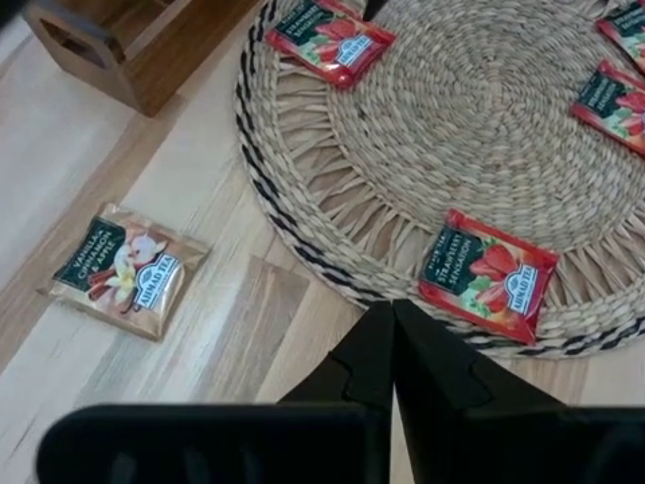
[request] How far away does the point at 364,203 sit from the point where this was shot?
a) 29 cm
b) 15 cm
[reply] a) 29 cm
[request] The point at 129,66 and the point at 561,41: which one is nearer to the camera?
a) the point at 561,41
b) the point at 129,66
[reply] b) the point at 129,66
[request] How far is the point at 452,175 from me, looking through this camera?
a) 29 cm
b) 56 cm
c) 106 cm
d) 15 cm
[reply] a) 29 cm
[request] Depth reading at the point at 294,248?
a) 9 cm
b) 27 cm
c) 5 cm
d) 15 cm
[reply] b) 27 cm
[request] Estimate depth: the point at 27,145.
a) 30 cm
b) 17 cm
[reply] a) 30 cm
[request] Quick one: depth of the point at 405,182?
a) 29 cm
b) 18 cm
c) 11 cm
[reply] a) 29 cm
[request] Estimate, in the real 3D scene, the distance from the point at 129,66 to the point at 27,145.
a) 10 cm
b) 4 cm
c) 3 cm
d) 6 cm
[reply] a) 10 cm
